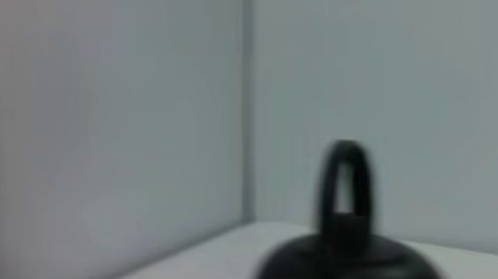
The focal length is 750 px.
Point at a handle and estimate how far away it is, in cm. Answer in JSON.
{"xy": [346, 232], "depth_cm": 47.9}
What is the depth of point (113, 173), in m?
0.705
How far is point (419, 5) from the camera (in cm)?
81.2
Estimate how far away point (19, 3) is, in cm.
58.5
